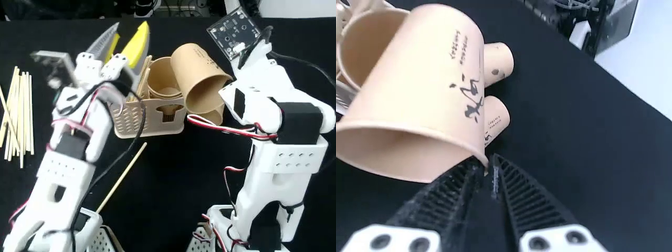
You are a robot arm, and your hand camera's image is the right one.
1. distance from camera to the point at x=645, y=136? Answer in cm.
The camera is 51.1 centimetres from the point at x=645, y=136.
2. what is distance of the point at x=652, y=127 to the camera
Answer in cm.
It's about 52.5 centimetres away.
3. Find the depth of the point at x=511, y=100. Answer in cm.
It's about 40.2 centimetres away.
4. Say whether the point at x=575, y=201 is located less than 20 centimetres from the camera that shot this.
Nope
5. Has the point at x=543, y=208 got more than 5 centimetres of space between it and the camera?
Yep
